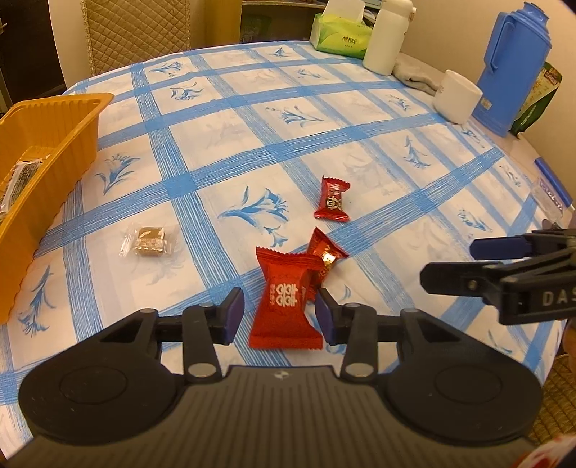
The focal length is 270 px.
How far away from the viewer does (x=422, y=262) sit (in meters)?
0.222

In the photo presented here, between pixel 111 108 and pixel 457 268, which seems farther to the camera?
pixel 111 108

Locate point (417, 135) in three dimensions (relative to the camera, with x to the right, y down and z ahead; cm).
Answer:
(20.5, -13.9, 35.0)

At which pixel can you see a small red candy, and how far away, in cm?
(324,254), 19.1 cm

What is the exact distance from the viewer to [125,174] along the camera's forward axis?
0.776 feet

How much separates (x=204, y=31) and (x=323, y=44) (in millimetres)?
896

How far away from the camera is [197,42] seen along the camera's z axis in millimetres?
1037

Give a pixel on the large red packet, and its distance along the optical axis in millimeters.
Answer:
[286,306], 160 millimeters

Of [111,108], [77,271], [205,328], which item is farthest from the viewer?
[111,108]

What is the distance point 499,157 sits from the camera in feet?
1.252

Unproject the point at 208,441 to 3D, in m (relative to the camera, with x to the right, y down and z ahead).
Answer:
(-0.014, 0.040, 0.037)

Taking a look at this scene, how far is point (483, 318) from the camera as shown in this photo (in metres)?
0.194

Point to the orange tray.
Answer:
(54, 144)

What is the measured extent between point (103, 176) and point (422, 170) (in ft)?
1.213

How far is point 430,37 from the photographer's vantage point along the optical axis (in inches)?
36.39

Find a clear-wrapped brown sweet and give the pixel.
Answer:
(148, 241)

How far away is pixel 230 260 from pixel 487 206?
0.335 meters

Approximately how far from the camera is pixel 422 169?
0.991ft

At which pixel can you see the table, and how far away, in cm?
(324, 144), 29.6 cm

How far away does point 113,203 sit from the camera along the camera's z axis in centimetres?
21.5

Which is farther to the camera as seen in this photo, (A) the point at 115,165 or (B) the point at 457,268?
(A) the point at 115,165

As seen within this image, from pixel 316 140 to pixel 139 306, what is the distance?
25.1cm
